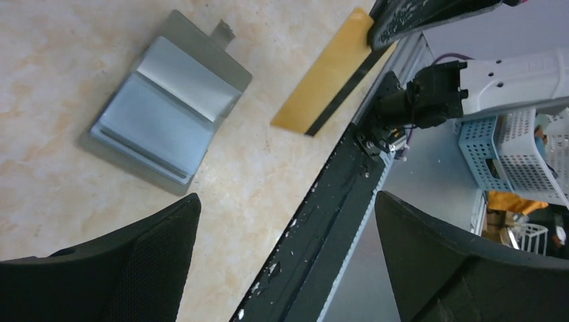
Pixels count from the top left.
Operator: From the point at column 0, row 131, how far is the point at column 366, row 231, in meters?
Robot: Between the point at column 0, row 131 and the point at column 366, row 231, the distance is 0.460 m.
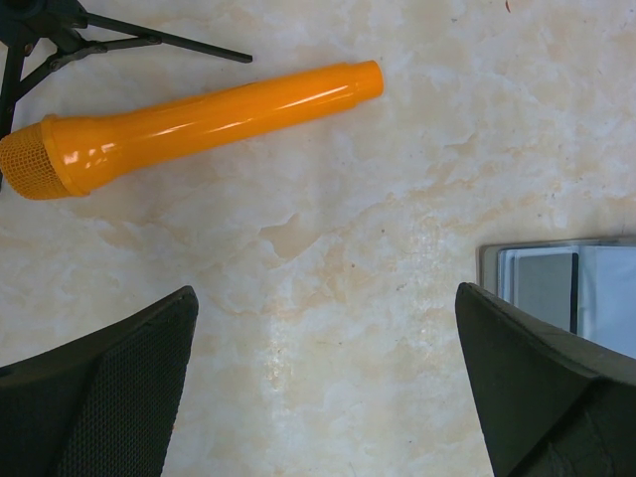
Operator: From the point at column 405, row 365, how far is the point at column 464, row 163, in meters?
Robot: Between the point at column 405, row 365 and the point at column 464, row 163, the distance is 0.160 m.
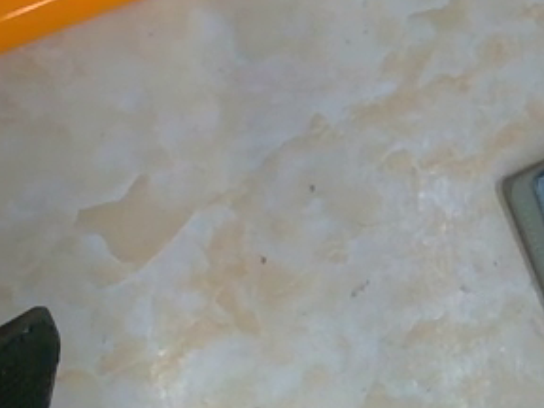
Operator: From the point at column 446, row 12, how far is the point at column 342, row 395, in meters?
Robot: Between the point at column 446, row 12 and the point at column 342, row 395, the distance is 0.160 m.
